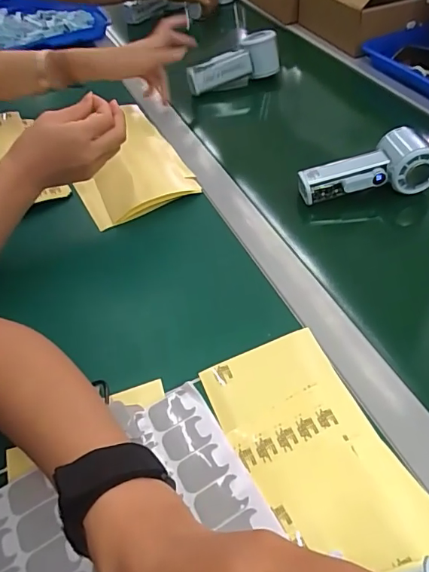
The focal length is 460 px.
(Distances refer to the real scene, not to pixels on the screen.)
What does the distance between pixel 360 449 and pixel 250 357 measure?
11.5 centimetres

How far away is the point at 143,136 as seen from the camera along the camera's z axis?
62.5cm

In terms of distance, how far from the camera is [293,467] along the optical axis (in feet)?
1.10

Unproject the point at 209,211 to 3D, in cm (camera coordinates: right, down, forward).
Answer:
(-0.5, -8.9, 55.2)

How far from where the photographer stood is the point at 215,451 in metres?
0.35

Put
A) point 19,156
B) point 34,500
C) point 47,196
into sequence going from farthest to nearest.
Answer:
point 47,196, point 19,156, point 34,500

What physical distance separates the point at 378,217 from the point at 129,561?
46.8 centimetres

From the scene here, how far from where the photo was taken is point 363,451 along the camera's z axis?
0.33 meters

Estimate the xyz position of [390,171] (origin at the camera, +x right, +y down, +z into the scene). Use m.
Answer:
(0.199, -0.129, 0.511)

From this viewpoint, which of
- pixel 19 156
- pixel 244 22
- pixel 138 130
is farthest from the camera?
pixel 244 22

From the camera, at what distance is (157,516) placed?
0.23m

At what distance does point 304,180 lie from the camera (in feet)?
1.69

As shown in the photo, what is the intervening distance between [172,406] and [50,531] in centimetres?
11.6

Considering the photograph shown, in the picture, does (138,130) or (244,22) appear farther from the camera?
(244,22)

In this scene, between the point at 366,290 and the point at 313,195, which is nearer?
the point at 313,195

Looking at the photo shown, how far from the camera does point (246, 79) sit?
28.85 inches

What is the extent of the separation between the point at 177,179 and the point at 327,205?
7.45 inches

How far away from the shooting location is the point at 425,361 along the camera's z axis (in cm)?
108.6

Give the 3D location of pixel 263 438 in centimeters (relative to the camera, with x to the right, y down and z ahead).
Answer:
(3.8, 11.4, 35.1)

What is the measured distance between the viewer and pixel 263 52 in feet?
2.33

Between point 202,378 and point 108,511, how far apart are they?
168 millimetres

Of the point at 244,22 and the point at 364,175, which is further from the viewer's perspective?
the point at 244,22

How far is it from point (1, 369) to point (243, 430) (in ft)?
0.58
